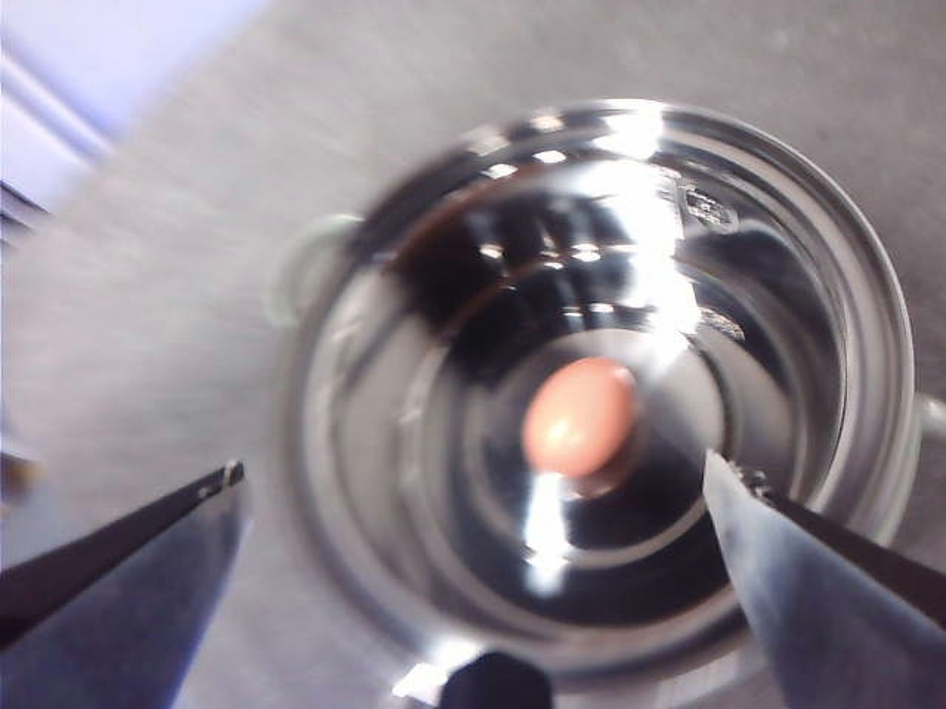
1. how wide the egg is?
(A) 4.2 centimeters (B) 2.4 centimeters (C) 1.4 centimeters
(A) 4.2 centimeters
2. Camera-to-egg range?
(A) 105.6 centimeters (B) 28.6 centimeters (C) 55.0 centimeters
(B) 28.6 centimeters
